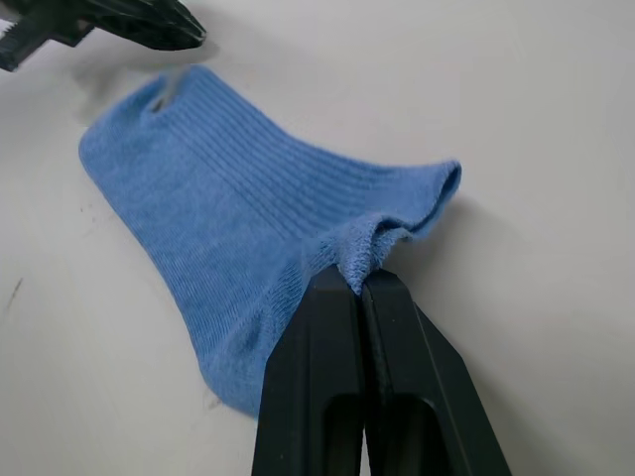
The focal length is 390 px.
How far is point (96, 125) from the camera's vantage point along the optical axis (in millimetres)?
201

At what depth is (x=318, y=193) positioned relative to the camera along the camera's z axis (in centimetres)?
14.3

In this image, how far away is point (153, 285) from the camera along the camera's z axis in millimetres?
155

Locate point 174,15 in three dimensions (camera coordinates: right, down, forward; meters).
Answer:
(-0.079, -0.125, 0.214)

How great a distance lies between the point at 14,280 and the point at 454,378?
0.21 metres

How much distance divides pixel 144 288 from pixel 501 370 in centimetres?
13.1

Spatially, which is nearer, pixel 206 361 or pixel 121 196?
pixel 206 361

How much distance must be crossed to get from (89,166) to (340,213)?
0.447 ft

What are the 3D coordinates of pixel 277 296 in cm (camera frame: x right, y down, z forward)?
(-1.2, 1.8, 12.3)

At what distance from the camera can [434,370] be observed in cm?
6.1

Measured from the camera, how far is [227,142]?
0.574ft

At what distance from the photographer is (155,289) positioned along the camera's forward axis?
0.503 ft

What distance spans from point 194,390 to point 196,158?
0.10 meters

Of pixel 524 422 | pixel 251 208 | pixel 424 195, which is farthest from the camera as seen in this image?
pixel 251 208

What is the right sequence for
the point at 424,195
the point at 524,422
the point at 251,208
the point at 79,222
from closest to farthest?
the point at 524,422 → the point at 424,195 → the point at 251,208 → the point at 79,222

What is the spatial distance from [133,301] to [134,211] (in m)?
0.04

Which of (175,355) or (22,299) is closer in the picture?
(175,355)

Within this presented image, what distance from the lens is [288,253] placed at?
0.13 m

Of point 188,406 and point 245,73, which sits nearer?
point 188,406

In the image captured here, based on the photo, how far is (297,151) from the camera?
0.16m

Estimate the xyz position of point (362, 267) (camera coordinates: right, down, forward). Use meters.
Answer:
(0.010, 0.006, 0.085)

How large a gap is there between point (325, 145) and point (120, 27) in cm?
15.3

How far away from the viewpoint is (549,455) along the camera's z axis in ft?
0.30
